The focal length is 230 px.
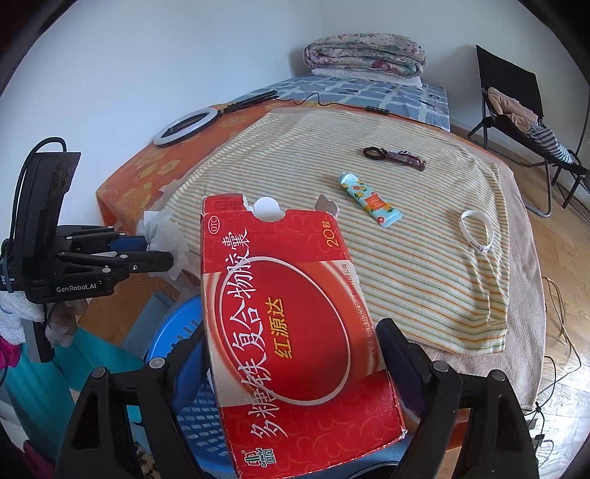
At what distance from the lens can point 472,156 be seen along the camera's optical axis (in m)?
0.348

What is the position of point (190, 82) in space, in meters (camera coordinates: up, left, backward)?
(0.752, 0.462, -0.684)

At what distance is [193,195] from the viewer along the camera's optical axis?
1.152 feet

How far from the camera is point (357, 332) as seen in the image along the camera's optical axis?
0.323 feet

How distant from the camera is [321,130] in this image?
434 mm

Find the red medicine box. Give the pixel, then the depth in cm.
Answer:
(291,332), 9.5 cm

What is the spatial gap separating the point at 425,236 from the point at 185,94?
1.030 m

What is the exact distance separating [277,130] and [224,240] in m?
0.440

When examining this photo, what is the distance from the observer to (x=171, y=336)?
0.293m

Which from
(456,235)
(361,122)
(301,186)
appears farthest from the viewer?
(361,122)

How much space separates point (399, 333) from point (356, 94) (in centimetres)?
99.4

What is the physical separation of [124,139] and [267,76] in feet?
2.960

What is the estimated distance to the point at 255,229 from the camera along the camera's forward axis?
4.75 inches

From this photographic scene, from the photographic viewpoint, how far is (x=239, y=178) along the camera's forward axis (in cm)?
35.9

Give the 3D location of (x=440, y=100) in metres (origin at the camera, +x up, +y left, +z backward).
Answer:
(0.798, -0.732, -0.777)

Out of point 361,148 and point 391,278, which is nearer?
point 391,278

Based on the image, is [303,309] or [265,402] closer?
[265,402]

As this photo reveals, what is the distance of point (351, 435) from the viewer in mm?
70
